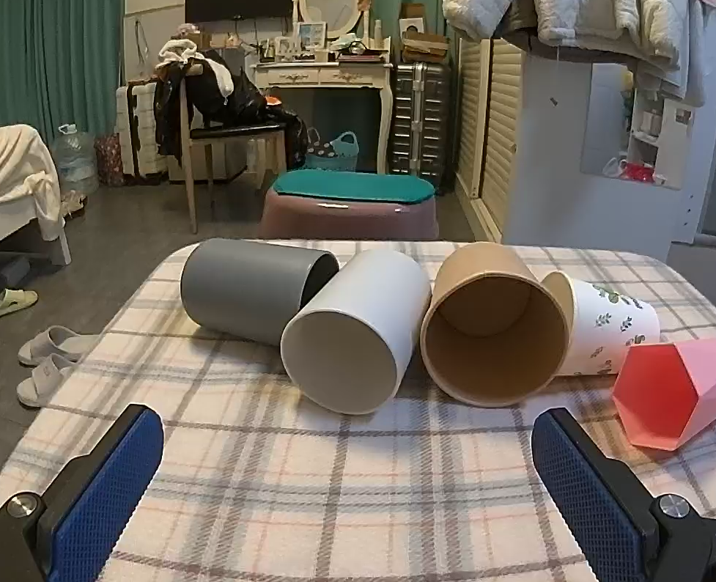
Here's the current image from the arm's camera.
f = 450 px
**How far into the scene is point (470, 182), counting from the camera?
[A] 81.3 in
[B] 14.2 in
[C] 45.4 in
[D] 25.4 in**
A

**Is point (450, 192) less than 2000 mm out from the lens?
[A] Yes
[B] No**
B

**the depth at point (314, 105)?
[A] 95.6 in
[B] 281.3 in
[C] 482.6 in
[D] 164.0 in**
A

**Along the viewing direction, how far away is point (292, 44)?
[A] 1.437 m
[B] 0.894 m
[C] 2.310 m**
C

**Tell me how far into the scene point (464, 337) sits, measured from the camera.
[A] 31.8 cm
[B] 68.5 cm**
A

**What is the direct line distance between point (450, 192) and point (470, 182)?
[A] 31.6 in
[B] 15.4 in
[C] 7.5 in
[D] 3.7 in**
B

